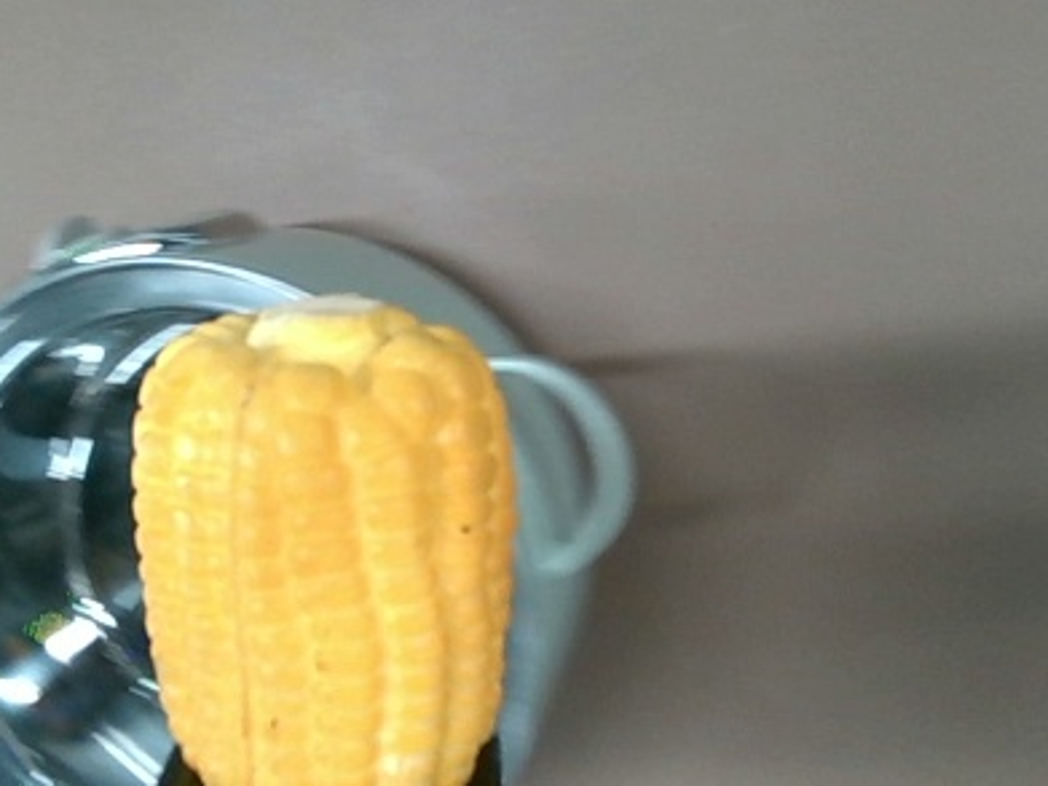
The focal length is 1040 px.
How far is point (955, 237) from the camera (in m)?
0.385
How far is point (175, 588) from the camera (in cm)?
13.0
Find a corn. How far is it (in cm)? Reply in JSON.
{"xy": [325, 449], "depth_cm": 12.2}
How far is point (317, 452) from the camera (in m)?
0.122
